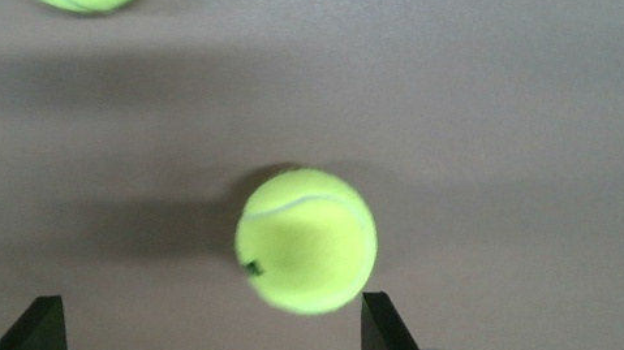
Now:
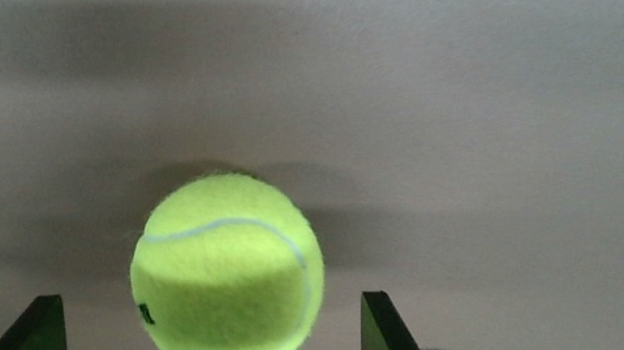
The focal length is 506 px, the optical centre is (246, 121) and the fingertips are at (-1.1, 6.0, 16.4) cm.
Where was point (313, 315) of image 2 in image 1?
[370, 266]
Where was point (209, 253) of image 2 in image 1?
[298, 220]
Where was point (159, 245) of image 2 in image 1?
[261, 218]
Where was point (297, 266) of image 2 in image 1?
[359, 227]
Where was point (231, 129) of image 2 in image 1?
[298, 137]
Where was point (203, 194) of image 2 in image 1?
[289, 181]
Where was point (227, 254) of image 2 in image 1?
[311, 221]
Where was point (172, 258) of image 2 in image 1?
[273, 225]
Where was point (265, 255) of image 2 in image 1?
[337, 220]
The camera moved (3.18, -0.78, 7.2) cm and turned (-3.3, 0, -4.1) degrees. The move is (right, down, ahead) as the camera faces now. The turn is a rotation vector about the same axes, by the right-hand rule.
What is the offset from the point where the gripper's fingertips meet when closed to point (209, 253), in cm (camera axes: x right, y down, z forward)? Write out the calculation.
Same point in image 1: (298, 220)
Lens distortion: small
With the camera's turn undone = (298, 220) rotated by (3.3, 0, 4.1) degrees = (291, 193)
Parallax in x = 291 - 209 = 82 px
Pixels from centre = 291 - 246 = 45 px
Depth = (focal length * move right - pixels from centre * move ahead) / parallax = (506 * 3.18 - 45 * 7.2) / 82 = (1609.08 - 324) / 82 = 1285.08 / 82 = 15.7 cm
Right of the camera = (x - centre x) * depth / focal length = (209 - 246) * 15.7 / 506 = -1.1 cm
Down from the camera = (y - centre y) * depth / focal length = (253 - 121) * 15.7 / 506 = 4.1 cm
From the fingertips = (right, down, depth) - fingertips = (-1.1, 4.1, 15.7) - (-1.1, 6.0, 16.4) = (0.0, -1.9, -0.7) cm
Is that point where the fingertips would close? no
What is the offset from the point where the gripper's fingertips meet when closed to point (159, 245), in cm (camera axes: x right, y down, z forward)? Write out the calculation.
Same point in image 1: (261, 218)
Lens distortion: small
With the camera's turn undone = (261, 218) rotated by (3.3, 0, 4.1) degrees = (255, 189)
Parallax in x = 255 - 159 = 96 px
Pixels from centre = 255 - 246 = 9 px
Depth = (focal length * move right - pixels from centre * move ahead) / parallax = (506 * 3.18 - 9 * 7.2) / 96 = (1609.08 - 64.8) / 96 = 1544.28 / 96 = 16.1 cm
Right of the camera = (x - centre x) * depth / focal length = (159 - 246) * 16.1 / 506 = -2.8 cm
Down from the camera = (y - centre y) * depth / focal length = (245 - 121) * 16.1 / 506 = 3.9 cm
From the fingertips = (right, down, depth) - fingertips = (-2.8, 3.9, 16.1) - (-1.1, 6.0, 16.4) = (-1.7, -2.1, -0.3) cm
Is that point where the fingertips would close? no
